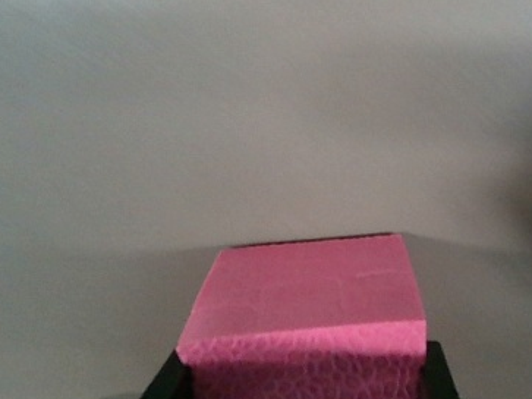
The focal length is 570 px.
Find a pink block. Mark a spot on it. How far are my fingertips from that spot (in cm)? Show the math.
Where the fingertips would meet: pixel (310, 384), depth ≈ 16.4 cm
Pink block: pixel (304, 339), depth ≈ 13.4 cm
Forward = object depth - fingertip depth = 13.4 - 16.4 = -3.0 cm
Right of the fingertips ≈ 0.0 cm
Down from the fingertips ≈ -2.2 cm
Distance = sqrt(forward^2 + right^2 + down^2) = sqrt((-3.0)^2 + 0.0^2 + (-2.2)^2) = 3.7 cm
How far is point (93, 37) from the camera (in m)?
0.176
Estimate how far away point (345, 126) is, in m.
0.184
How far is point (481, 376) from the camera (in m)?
0.207
